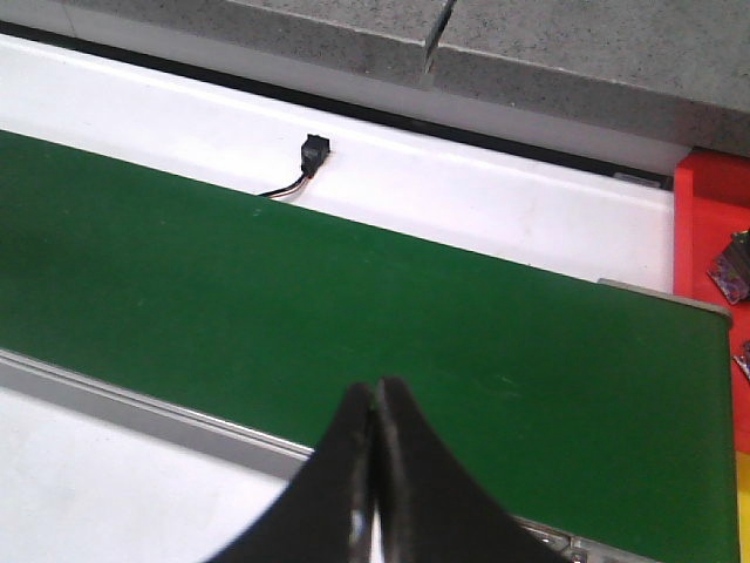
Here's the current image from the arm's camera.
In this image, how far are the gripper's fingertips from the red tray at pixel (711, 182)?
448 millimetres
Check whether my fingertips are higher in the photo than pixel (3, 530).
yes
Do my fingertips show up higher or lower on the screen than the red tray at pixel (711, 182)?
lower
